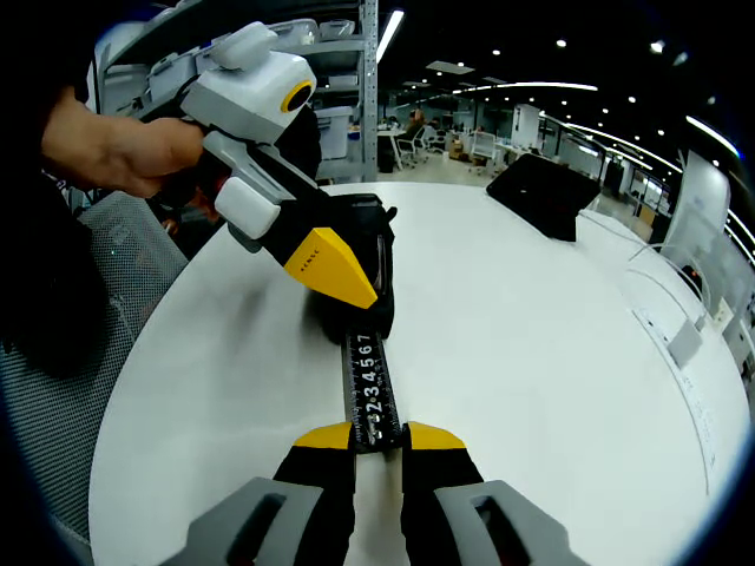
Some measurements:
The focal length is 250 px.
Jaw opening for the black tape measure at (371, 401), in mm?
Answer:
23 mm.
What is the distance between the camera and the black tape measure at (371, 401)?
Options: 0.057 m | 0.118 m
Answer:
0.118 m
